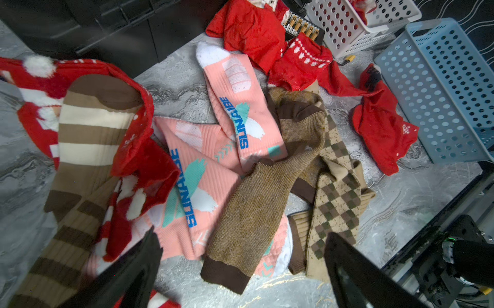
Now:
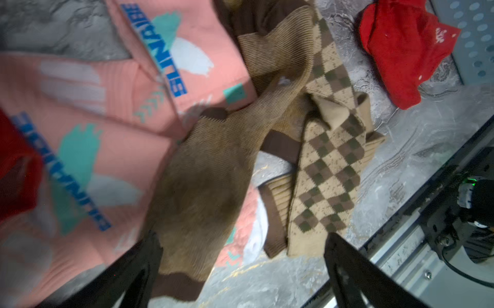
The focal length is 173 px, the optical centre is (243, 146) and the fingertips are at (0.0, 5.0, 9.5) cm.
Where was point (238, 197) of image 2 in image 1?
[277, 216]
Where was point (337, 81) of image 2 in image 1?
[339, 150]
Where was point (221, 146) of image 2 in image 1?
[269, 181]
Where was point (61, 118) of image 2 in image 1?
[190, 153]
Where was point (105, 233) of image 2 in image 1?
[191, 229]
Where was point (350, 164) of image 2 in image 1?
[351, 209]
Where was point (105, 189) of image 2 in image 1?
[199, 198]
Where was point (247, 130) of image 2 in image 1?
[286, 174]
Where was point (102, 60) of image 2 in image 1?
[201, 123]
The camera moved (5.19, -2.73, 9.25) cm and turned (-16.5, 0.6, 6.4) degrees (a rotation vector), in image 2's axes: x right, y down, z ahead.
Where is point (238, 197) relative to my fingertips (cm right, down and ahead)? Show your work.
Same point in image 1: (277, 216)
Lens distortion: small
Corrected for the turn = (277, 216) rotated by (16.5, -0.6, -6.4) degrees = (277, 159)
Disparity in x = 277 − 238 = 39 px
Pixels from centre = 277 − 243 = 34 px
Depth = (focal length × move right − pixels from centre × move ahead) / disparity = (173 × 5.19 − 34 × 9.25) / 39 = (897.87 − 314.5) / 39 = 583.37 / 39 = 15.0 cm
Right of the camera ≈ -0.5 cm
Down from the camera ≈ 4.2 cm
Offset = (right, down, depth) − fingertips = (-0.5, 4.2, 15.0) − (0.0, 5.0, 9.5) = (-0.5, -0.8, 5.5) cm
Between the fingers? no
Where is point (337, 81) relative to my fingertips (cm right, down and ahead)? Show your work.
Same point in image 1: (339, 150)
Lens distortion: small
Corrected for the turn = (339, 150) rotated by (16.5, -0.6, -6.4) degrees = (338, 88)
Disparity in y = 88 − 81 = 7 px, too small to triangulate
Estimated depth ≈ 18.4 cm
Right of the camera ≈ 10.1 cm
Down from the camera ≈ -6.5 cm
Offset = (right, down, depth) − fingertips = (10.1, -6.5, 18.4) − (0.0, 5.0, 9.5) = (10.1, -11.5, 8.9) cm
Between the fingers? no
